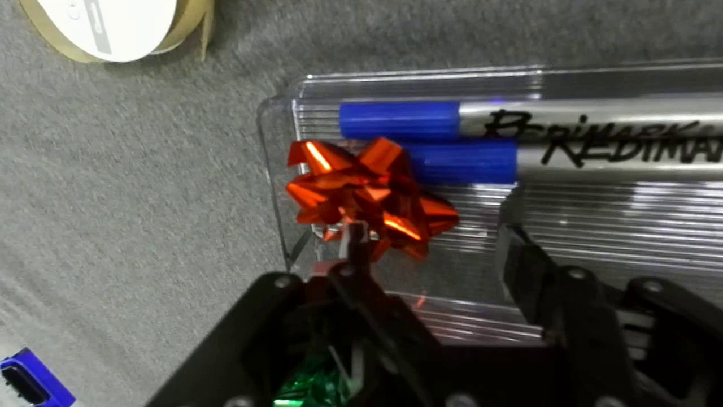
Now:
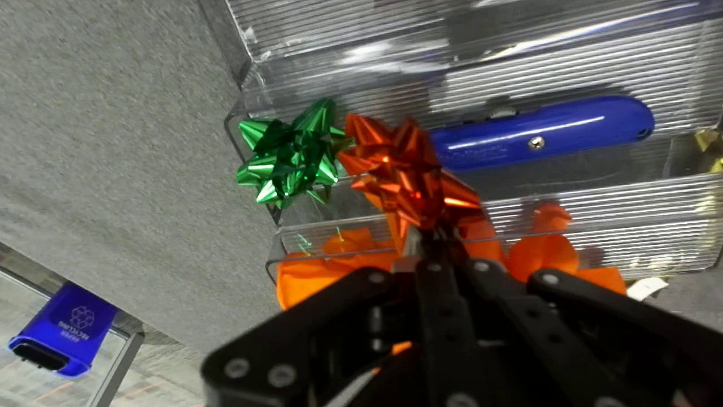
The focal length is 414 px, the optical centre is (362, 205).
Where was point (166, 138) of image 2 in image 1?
[194, 278]
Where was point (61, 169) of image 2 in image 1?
[77, 273]
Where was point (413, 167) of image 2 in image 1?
moved
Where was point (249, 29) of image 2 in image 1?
hidden
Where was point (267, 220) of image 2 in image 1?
hidden
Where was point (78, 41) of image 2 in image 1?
[133, 166]
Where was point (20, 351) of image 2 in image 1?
[7, 374]
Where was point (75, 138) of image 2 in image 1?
[101, 250]
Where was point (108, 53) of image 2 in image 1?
[160, 185]
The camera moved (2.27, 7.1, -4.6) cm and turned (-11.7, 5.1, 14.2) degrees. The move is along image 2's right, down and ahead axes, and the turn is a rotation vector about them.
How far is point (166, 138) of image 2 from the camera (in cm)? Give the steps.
In image 1: (194, 278)
Lens distortion: small
With the camera's turn undone = (194, 278) rotated by (11.7, -5.1, -14.2) degrees = (168, 239)
Disparity in y = 239 − 138 = 101 px
Pixels from centre = 239 − 205 = 34 px
Depth = (focal length × move down − pixels from centre × move ahead) ÷ disparity = (414 × 7.1 − 34 × (-4.6)) ÷ 101 = (2939.4 − (-156.4)) ÷ 101 = 3095.8 ÷ 101 = 30.7 cm
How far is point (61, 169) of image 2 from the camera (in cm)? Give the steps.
In image 1: (77, 273)
Lens distortion: small
With the camera's turn undone = (77, 273) rotated by (11.7, -5.1, -14.2) degrees = (46, 265)
Disparity in y = 265 − 169 = 96 px
Pixels from centre = 265 − 205 = 60 px
Depth = (focal length × move down − pixels from centre × move ahead) ÷ disparity = (414 × 7.1 − 60 × (-4.6)) ÷ 96 = (2939.4 − (-276)) ÷ 96 = 3215.4 ÷ 96 = 33.5 cm
